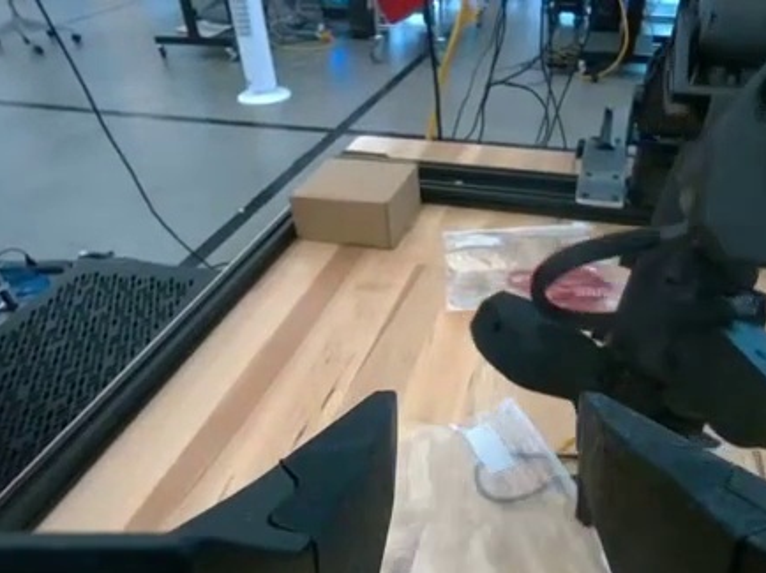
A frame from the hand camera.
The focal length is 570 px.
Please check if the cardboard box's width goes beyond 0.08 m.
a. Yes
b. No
a

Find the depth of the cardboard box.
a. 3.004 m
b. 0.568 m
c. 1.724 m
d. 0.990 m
b

